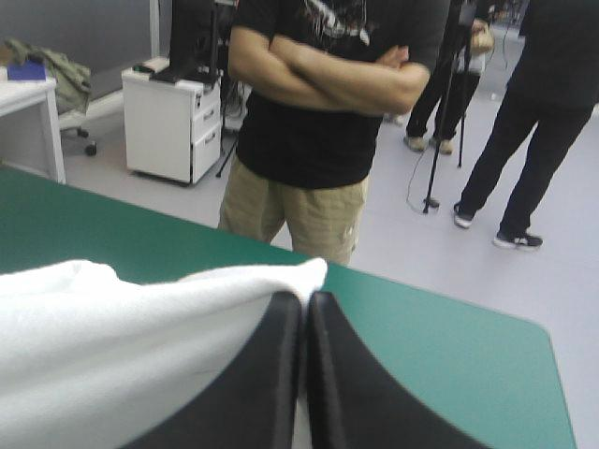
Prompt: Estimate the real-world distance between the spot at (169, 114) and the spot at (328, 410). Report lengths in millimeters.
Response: 2527 mm

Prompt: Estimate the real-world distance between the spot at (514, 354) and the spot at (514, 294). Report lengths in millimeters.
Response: 1449 mm

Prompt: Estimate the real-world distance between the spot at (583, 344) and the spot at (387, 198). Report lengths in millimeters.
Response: 1206 mm

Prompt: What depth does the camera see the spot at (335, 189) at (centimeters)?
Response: 110.6 cm

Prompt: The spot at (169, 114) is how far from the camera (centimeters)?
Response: 245.0 cm

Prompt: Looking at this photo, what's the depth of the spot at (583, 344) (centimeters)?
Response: 187.2 cm

